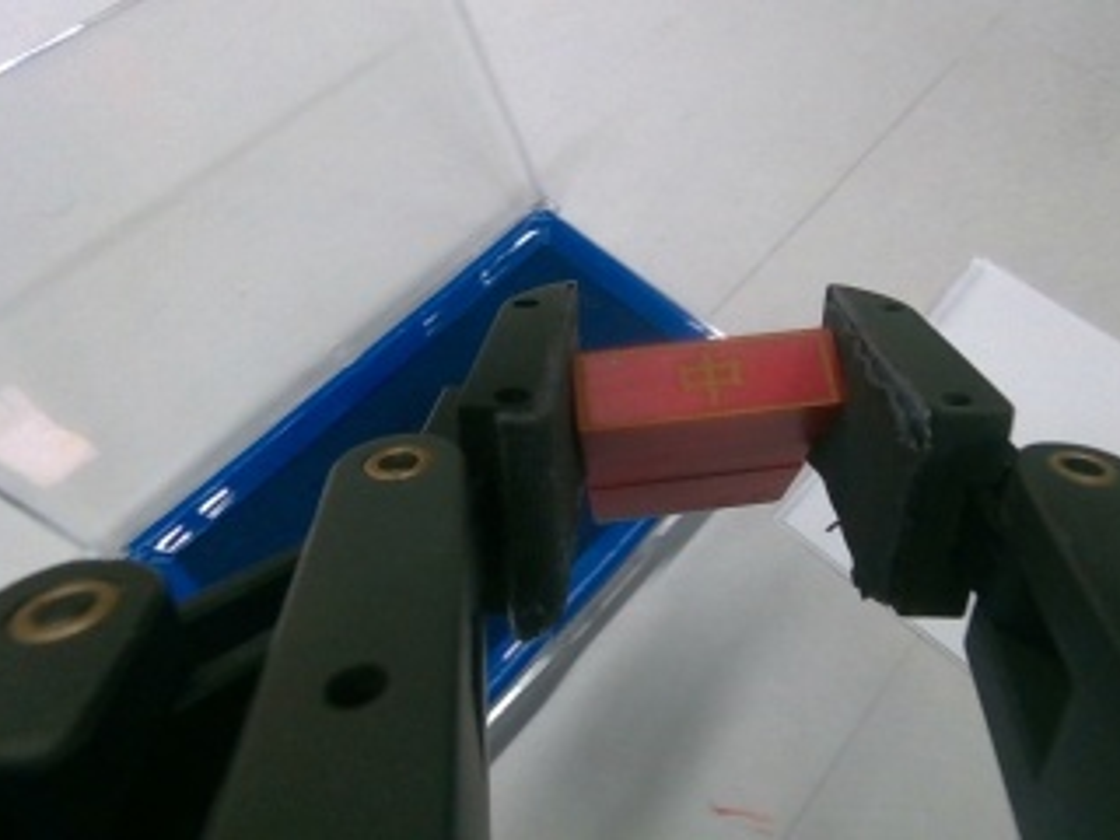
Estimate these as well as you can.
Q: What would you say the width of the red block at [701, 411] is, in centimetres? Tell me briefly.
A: Roughly 3.4 centimetres.
